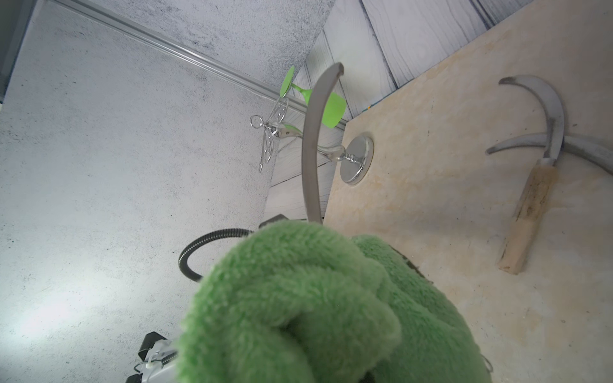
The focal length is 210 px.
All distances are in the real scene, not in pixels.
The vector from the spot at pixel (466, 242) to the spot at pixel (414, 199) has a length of 12.9cm.
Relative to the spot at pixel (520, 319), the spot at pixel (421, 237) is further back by 14.9cm.
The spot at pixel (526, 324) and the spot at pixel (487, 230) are 11.1cm apart.
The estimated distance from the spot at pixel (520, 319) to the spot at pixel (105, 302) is 92.7cm.
